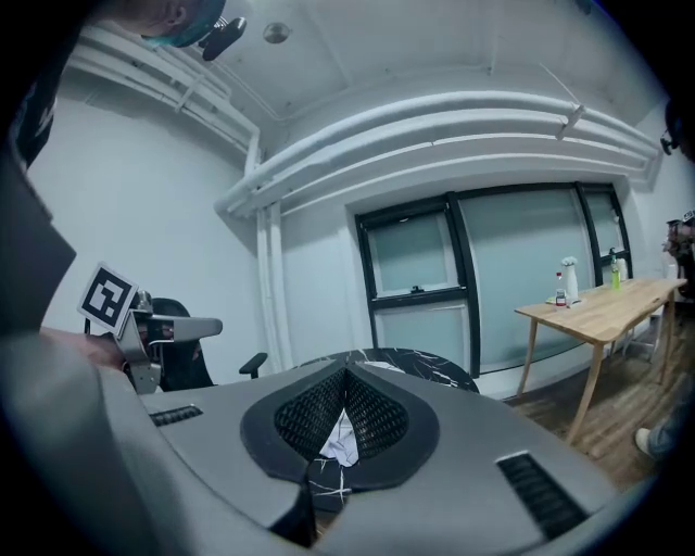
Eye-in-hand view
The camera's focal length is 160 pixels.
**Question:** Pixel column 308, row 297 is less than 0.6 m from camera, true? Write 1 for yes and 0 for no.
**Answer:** 0

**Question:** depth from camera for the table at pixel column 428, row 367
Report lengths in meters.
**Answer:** 0.56 m.

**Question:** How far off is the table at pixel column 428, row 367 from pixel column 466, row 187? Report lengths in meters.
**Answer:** 1.44 m.

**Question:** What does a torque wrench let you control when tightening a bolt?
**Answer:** How much turning force is applied

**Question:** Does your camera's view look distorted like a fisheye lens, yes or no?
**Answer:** Yes

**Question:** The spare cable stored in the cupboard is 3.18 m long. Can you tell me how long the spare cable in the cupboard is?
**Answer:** 3.18 m

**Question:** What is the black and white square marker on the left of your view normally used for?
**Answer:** Visual tracking or position detection

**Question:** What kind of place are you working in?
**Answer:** You are in a white-walled room with exposed pipes, dark-framed windows and a wooden floor.

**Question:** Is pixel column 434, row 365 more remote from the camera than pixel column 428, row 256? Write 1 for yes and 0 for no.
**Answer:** 0

